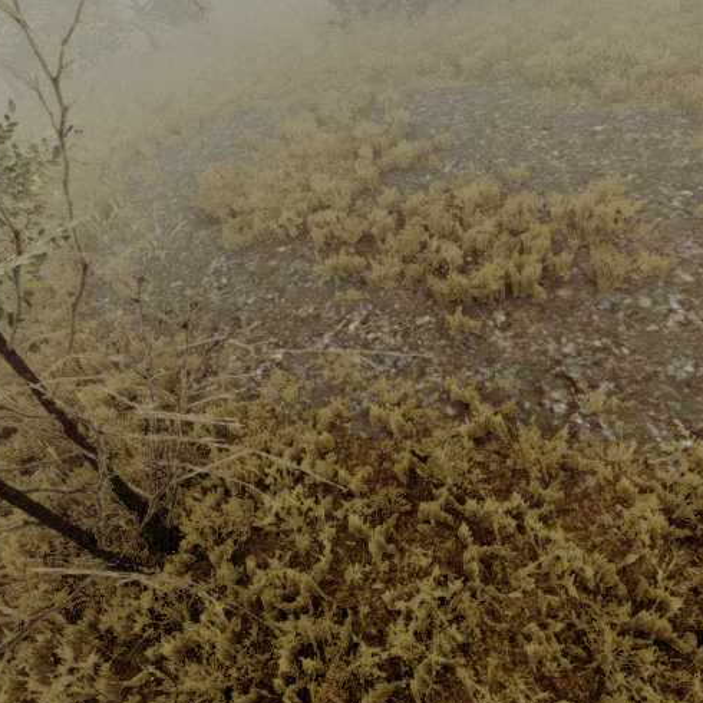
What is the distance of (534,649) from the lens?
3.70m

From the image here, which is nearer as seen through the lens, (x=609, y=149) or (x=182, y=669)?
(x=182, y=669)

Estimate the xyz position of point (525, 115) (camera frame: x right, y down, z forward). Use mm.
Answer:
(4040, -5517, 11054)

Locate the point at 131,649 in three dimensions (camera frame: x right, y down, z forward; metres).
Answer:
(-2.14, 2.89, 4.31)

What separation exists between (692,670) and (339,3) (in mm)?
23737

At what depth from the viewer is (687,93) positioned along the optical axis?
368 inches

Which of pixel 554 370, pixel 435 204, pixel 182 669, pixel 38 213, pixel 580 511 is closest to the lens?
pixel 182 669

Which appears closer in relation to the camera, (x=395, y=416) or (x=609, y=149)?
(x=395, y=416)

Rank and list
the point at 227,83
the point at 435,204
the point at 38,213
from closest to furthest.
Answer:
1. the point at 38,213
2. the point at 435,204
3. the point at 227,83

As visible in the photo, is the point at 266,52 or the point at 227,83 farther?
the point at 266,52

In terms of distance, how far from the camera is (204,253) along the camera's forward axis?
946cm

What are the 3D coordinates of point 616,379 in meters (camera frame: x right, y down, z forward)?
(3.05, 0.33, 5.51)

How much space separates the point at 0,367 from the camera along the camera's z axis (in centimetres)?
700

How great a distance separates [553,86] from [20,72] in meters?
23.6

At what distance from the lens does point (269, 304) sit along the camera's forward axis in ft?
25.5

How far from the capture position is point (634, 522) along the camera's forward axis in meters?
4.20

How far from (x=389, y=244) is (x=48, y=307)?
706 centimetres

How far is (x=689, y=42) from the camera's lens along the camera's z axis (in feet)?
38.7

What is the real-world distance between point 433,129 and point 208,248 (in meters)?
6.35

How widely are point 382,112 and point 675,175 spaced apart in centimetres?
773

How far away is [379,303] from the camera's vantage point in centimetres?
726

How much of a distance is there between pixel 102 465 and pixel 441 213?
677 cm

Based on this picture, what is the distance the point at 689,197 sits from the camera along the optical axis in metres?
7.68
